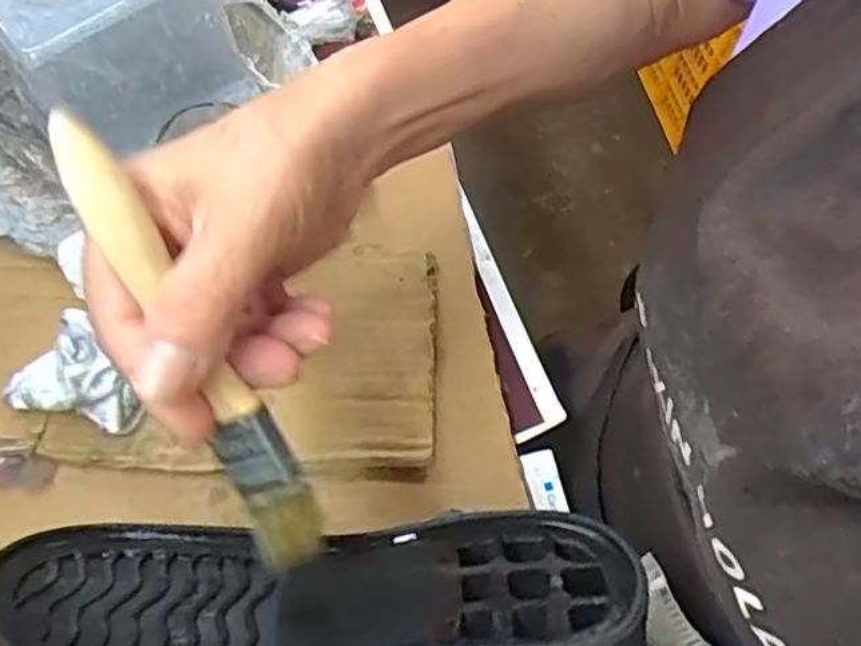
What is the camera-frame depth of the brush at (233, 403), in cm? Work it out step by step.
Edges: (63, 112), (307, 563)
True size across the line of sight ≈ 14.8 cm
Apparent size = √((307 − 63)² + (563 − 112)²) = 513 px
Focal length ≈ 760 px
Depth = focal length × true size ÷ apparent size = 760 × 14.8 ÷ 513 = 21.9 cm
